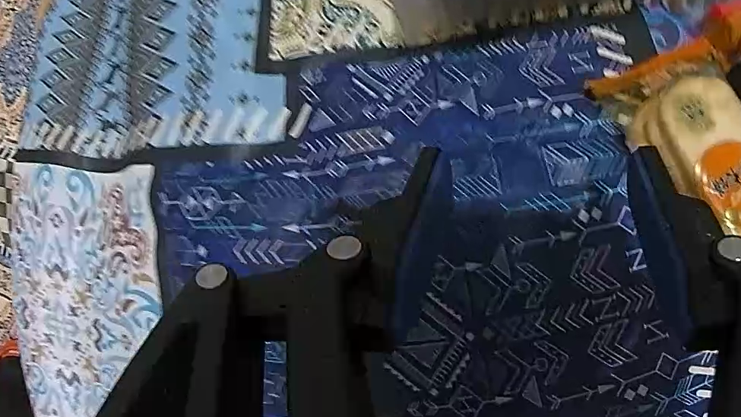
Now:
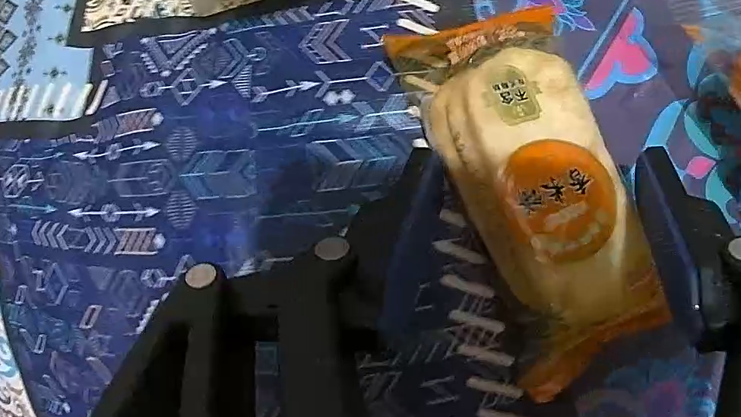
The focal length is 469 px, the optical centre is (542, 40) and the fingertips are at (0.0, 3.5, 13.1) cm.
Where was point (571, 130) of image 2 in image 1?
[738, 134]
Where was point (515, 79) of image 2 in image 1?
[694, 101]
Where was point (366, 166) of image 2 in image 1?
[592, 162]
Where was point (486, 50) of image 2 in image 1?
[669, 82]
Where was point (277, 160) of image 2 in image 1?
[515, 163]
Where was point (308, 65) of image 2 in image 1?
[530, 86]
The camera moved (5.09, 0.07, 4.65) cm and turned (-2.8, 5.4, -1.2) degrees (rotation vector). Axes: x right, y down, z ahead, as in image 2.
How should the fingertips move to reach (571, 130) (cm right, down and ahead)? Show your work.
Match in image 1: (738, 134)
Lens distortion: too large to triangulate
Depth by eye ~ 11.3 cm
Right of the camera = (x - centre x) * depth / focal length = (571 - 542) * 11.3 / 469 = 0.7 cm
Down from the camera = (y - centre y) * depth / focal length = (130 - 40) * 11.3 / 469 = 2.2 cm
From the fingertips = (right, down, depth) - fingertips = (0.7, 2.2, 11.3) - (0.0, 3.5, 13.1) = (0.7, -1.3, -1.8) cm
Would closing now pinch that exact spot? maybe
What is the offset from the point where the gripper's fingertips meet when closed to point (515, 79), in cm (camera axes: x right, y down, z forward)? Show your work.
Match in image 1: (694, 101)
Lens distortion: too large to triangulate
Depth by eye ~ 11.9 cm
Right of the camera = (x - centre x) * depth / focal length = (515 - 542) * 11.9 / 469 = -0.7 cm
Down from the camera = (y - centre y) * depth / focal length = (79 - 40) * 11.9 / 469 = 1.0 cm
From the fingertips = (right, down, depth) - fingertips = (-0.7, 1.0, 11.9) - (0.0, 3.5, 13.1) = (-0.7, -2.5, -1.2) cm
Would closing now pinch that exact spot? no
